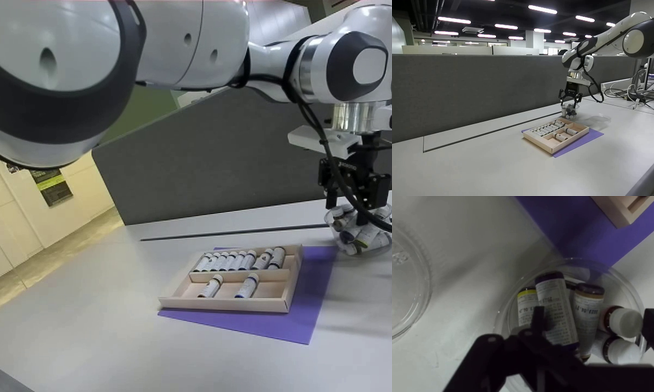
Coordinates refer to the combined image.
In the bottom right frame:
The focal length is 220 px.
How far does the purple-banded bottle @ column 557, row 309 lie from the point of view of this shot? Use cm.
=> 16.2 cm.
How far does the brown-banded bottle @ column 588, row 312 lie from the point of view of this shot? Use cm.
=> 16.8 cm.
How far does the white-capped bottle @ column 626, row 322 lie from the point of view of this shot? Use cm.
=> 16.3 cm.
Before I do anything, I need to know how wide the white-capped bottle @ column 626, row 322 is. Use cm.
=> 2.1 cm.
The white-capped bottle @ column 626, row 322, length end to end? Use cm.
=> 3.3 cm.
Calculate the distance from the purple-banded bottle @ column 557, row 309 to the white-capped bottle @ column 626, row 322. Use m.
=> 0.053 m.
